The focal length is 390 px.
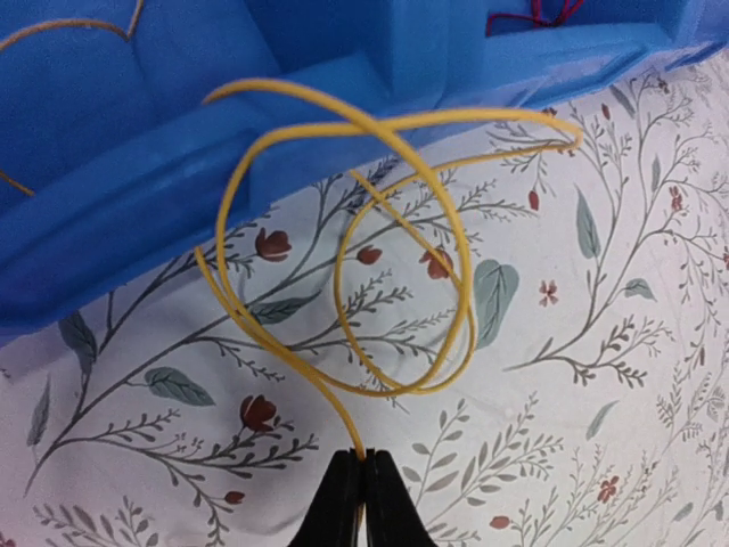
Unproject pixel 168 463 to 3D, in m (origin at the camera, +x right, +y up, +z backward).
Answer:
(-0.062, -0.062, -0.103)

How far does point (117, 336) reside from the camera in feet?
0.347

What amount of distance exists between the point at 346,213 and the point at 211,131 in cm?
7.0

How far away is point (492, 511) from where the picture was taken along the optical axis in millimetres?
123

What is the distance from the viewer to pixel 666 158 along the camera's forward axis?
0.579 feet

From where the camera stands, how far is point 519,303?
13.7 centimetres

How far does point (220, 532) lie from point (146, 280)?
0.087 metres

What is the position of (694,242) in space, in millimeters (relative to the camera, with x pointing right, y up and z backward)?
(199, 16, -172)

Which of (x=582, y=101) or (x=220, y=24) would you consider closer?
(x=220, y=24)

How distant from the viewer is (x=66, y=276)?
6.8 cm

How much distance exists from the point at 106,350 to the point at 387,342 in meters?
0.092

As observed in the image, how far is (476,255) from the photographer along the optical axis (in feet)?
0.446

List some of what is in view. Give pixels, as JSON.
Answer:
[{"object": "yellow cable", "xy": [466, 313]}]

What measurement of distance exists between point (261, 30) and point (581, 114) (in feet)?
0.499

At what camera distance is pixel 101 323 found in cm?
10.5

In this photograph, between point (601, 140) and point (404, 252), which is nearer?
point (404, 252)

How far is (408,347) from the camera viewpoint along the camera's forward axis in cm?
12.6

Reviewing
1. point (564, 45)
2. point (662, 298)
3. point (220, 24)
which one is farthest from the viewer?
point (662, 298)
